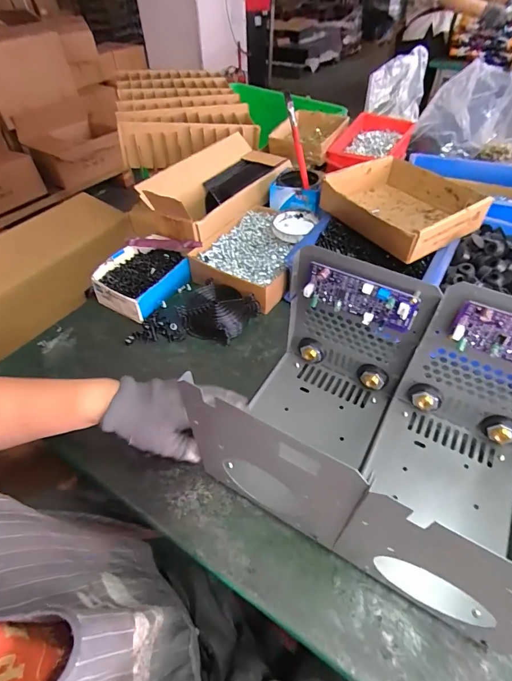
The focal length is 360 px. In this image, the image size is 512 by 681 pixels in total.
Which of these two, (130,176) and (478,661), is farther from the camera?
(130,176)

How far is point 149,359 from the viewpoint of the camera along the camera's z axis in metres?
0.534

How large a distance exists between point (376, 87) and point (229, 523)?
3.576 ft

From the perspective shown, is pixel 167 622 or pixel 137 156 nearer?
pixel 167 622

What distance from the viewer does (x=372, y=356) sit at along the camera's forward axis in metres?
0.445

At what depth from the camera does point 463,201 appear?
0.616 meters

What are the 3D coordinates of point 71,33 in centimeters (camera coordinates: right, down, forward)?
(-104.1, -173.3, 205.6)

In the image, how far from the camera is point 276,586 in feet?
1.140

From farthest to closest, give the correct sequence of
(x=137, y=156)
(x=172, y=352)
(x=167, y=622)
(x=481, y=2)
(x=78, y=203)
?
(x=481, y=2) → (x=78, y=203) → (x=137, y=156) → (x=172, y=352) → (x=167, y=622)

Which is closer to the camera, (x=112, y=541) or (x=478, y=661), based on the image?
(x=478, y=661)

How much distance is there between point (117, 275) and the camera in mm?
606

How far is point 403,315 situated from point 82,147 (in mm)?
2324

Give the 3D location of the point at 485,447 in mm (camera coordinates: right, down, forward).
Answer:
(269, 126, 428)

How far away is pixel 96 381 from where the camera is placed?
380 millimetres

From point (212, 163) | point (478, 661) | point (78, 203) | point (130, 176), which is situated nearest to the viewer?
point (478, 661)

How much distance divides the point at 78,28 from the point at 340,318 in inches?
104.37

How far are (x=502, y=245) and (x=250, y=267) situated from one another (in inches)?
15.11

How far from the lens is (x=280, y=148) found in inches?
32.90

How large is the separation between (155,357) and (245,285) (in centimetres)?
17.6

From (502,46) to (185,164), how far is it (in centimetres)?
191.4

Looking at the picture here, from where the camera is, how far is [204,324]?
0.554 metres

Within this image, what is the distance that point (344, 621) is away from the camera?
328 mm

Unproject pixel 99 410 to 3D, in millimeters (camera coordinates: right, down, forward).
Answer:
(-156, 69, 362)
